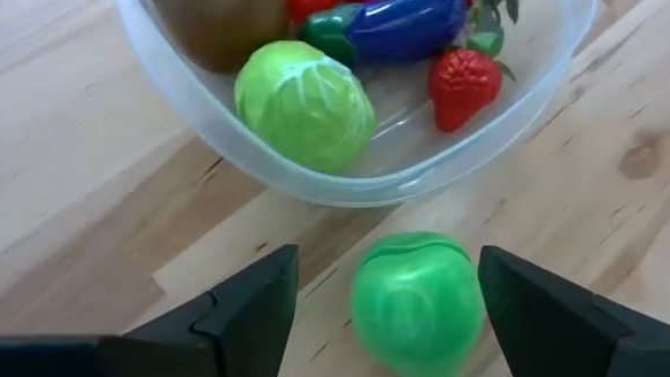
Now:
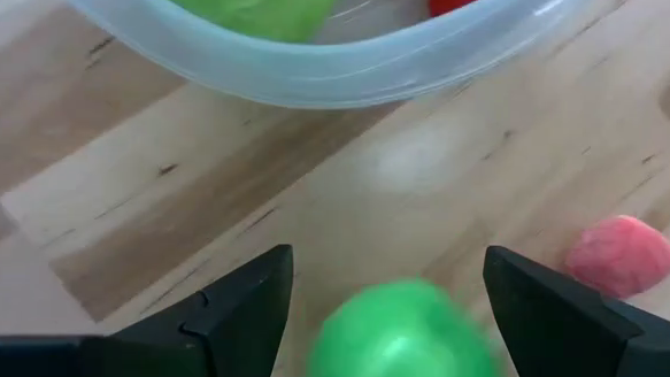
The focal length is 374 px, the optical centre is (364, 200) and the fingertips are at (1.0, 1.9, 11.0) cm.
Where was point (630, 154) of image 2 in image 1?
[601, 208]
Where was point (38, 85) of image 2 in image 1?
[173, 197]
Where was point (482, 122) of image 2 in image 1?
[482, 194]
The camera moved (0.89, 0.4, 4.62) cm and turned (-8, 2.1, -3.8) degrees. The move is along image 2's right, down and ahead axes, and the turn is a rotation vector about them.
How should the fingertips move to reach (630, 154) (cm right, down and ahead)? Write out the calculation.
In image 1: (601, 208)
Lens distortion: small
Corrected for the turn = (601, 208) rotated by (8, -2.1, 3.8) degrees = (584, 171)
Parallax in x = 584 - 630 = -46 px
Pixels from centre = 584 - 364 = 220 px
Depth = (focal length · move right - pixels from centre · move ahead) / parallax = (374 · 0.89 - 220 · 4.62) / (-46) = (332.86 - 1016.4) / (-46) = -683.54 / (-46) = 14.9 cm
Right of the camera ≈ 10.8 cm
Down from the camera ≈ -1.9 cm
From the fingertips = (right, down, depth) - fingertips = (10.8, -1.9, 14.9) - (1.0, 1.9, 11.0) = (9.8, -3.8, 3.9) cm
Between the fingers? no
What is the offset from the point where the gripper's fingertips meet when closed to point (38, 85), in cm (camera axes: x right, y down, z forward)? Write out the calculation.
In image 1: (173, 197)
Lens distortion: small
Corrected for the turn = (173, 197) rotated by (8, -2.1, 3.8) degrees = (155, 130)
Parallax in x = 155 - 38 = 117 px
Pixels from centre = 155 - 364 = -209 px
Depth = (focal length · move right - pixels from centre · move ahead) / parallax = (374 · 0.89 - (-209) · 4.62) / 117 = (332.86 - (-965.58)) / 117 = 1298.44 / 117 = 11.1 cm
Right of the camera ≈ -9.8 cm
Down from the camera ≈ -3.5 cm
From the fingertips = (right, down, depth) - fingertips = (-9.8, -3.5, 11.1) - (1.0, 1.9, 11.0) = (-10.8, -5.4, 0.1) cm
Between the fingers? no
